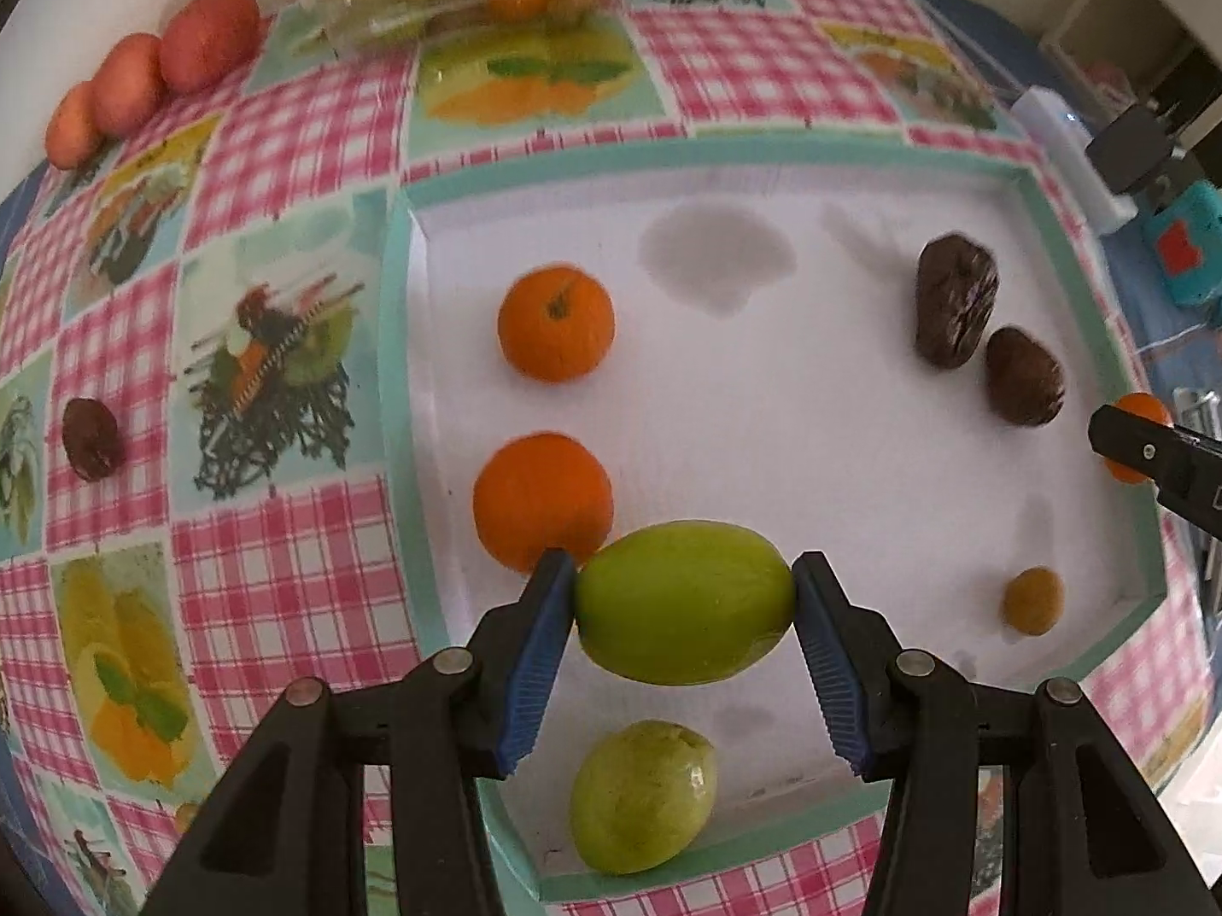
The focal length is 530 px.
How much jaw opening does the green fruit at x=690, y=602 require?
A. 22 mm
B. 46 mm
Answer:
B.
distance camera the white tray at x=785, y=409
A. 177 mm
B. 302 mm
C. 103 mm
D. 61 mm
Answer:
A.
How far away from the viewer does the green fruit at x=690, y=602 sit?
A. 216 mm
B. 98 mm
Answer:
B.
